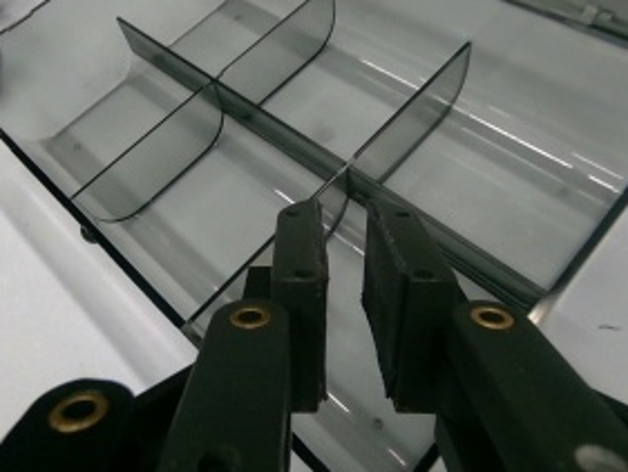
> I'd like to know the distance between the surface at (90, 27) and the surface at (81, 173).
2.2 inches.
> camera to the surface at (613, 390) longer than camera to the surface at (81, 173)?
No.
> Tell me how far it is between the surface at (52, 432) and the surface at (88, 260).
4.9 inches.
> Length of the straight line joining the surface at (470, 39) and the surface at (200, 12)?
4.7 inches.
